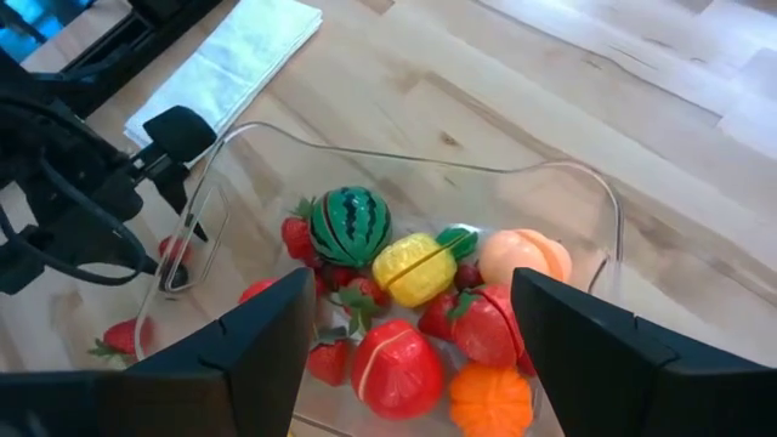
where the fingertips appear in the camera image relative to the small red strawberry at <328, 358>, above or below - above
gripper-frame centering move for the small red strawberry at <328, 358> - left: 0.051 metres; down: 0.133 metres
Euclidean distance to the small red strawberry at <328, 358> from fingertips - 0.190 metres
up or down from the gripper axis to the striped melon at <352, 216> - down
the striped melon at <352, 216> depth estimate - 0.278 metres
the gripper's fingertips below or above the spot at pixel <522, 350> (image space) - above
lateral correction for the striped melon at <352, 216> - left: 0.035 metres
